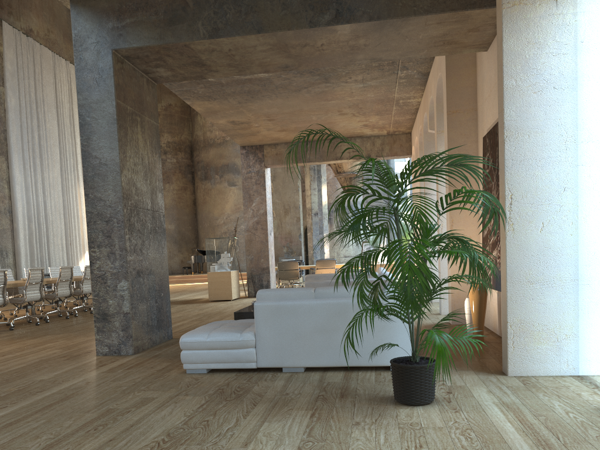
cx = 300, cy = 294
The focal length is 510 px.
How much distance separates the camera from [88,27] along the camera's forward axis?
215 inches

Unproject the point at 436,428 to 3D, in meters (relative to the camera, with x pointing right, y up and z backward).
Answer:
(0.77, -0.75, -2.90)

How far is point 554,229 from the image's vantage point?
152 inches

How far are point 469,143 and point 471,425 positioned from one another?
188 inches

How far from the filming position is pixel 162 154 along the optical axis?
90.4 ft

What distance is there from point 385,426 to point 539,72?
9.29ft

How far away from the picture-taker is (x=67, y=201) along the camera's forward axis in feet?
62.1

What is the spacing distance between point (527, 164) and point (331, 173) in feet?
74.7

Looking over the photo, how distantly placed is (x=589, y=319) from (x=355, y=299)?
3497cm

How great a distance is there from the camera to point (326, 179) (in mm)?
23638

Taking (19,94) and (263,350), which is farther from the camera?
(19,94)

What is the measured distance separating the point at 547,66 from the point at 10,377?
522cm

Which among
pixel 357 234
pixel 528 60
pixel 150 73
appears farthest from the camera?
pixel 150 73

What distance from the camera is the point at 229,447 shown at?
274cm

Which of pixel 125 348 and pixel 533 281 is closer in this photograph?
pixel 533 281

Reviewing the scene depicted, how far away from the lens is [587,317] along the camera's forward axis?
114ft

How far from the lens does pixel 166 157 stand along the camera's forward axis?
27.7 m

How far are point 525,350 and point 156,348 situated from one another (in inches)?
157

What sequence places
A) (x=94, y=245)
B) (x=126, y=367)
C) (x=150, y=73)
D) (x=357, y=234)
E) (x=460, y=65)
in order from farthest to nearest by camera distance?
(x=460, y=65) > (x=150, y=73) > (x=94, y=245) > (x=126, y=367) > (x=357, y=234)

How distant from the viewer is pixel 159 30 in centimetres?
534

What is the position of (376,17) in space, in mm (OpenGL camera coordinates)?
(747, 2703, -5029)

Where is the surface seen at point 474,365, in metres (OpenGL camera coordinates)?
(1.49, -0.61, -4.41)

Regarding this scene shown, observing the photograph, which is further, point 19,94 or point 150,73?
point 19,94
